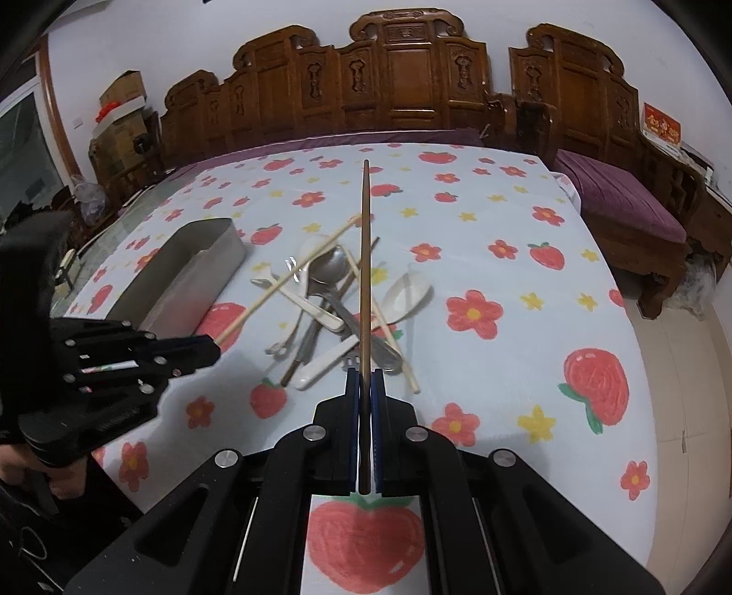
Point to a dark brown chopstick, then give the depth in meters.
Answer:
(364,256), 0.157 meters

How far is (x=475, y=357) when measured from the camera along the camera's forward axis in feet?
0.72

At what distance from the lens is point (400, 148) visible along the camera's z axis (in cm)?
57.2

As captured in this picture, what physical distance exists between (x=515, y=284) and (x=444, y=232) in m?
0.11

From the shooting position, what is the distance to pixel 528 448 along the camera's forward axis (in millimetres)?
161

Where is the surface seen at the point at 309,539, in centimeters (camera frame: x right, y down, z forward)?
(-3.7, 15.5, 14.0)

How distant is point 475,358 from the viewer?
0.22m

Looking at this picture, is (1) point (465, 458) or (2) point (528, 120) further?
(2) point (528, 120)

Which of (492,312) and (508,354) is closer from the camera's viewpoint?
(508,354)

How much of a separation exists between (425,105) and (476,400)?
1.26 meters

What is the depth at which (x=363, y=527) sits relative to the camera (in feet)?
0.47

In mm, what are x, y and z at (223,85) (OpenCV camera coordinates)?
(-831, -1315, 1109)

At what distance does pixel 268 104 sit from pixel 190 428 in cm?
156.8

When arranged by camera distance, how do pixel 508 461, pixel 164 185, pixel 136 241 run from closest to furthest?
pixel 508 461
pixel 136 241
pixel 164 185

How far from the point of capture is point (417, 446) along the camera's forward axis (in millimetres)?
73

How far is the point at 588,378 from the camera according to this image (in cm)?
18.3

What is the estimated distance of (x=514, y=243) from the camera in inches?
12.08

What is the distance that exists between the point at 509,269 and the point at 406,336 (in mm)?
145
